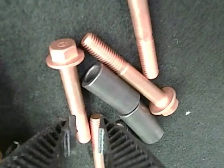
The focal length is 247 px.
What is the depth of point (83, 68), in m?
0.17
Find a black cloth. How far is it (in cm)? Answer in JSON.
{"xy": [209, 27], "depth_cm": 16.7}
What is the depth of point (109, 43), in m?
0.16
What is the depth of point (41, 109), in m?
0.18
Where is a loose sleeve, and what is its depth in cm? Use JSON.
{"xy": [110, 86], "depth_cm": 16.2}
